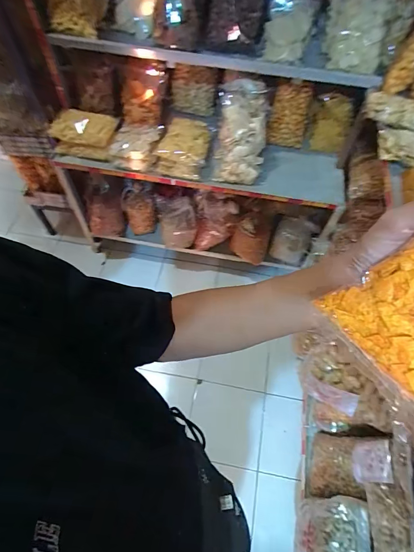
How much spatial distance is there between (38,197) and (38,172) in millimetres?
121

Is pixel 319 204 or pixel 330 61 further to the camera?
pixel 319 204

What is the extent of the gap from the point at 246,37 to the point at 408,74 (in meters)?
0.48

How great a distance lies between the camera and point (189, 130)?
116.6cm

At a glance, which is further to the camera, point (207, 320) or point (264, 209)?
point (264, 209)

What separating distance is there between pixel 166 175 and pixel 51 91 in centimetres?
49.7

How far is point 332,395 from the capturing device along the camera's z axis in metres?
0.91

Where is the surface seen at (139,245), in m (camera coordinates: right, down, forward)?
(-0.327, -0.147, 1.622)

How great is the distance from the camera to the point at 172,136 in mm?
1171

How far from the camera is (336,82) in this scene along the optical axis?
3.387 ft

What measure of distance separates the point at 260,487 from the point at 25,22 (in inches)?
68.22

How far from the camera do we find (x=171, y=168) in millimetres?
1186

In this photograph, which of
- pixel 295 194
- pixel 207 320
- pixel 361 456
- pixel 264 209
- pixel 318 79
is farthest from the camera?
pixel 264 209

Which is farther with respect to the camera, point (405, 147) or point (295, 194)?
point (295, 194)

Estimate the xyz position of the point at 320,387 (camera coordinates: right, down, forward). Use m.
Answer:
(0.313, 0.308, 0.927)

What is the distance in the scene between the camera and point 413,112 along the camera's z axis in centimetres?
90.2

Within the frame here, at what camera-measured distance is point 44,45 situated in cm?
104.8

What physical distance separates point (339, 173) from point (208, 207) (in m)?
0.52

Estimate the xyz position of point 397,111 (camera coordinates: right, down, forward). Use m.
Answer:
(0.520, -0.449, 0.916)

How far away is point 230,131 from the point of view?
115.0cm

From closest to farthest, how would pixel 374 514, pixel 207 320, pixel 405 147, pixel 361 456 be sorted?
pixel 207 320
pixel 374 514
pixel 405 147
pixel 361 456

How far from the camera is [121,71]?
116.6 cm

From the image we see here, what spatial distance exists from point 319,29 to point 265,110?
29.8 centimetres
